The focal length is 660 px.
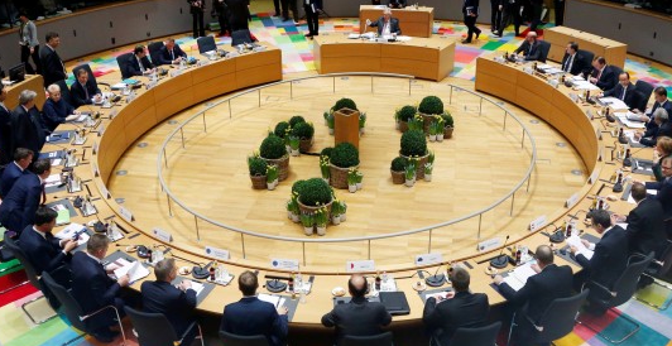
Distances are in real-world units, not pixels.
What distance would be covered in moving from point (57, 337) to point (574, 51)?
38.7 feet

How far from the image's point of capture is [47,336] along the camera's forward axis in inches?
327

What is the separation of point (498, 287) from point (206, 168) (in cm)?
702

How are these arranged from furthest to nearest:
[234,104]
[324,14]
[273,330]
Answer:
1. [324,14]
2. [234,104]
3. [273,330]

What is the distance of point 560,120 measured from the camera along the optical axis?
1388cm

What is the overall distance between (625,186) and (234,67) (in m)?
9.96

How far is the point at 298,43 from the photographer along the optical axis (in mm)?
20494

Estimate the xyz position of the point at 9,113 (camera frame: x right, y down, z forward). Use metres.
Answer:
(-5.61, -1.03, 11.38)

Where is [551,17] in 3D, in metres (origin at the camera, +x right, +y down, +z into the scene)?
(7.55, -5.47, 23.05)

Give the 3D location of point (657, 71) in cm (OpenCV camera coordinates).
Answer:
(867, -274, 1770)

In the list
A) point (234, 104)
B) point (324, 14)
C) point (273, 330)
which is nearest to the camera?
point (273, 330)

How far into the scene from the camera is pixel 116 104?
43.3 feet

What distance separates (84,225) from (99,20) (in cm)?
1254

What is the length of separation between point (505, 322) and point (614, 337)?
1466mm

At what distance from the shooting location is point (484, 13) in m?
22.5

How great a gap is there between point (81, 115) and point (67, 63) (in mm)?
7187

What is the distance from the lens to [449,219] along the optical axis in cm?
1103

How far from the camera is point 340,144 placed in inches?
469

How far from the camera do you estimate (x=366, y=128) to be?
47.4 ft

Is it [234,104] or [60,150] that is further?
[234,104]

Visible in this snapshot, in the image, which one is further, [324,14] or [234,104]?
[324,14]

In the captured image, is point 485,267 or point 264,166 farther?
point 264,166

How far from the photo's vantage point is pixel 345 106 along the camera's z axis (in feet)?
44.0
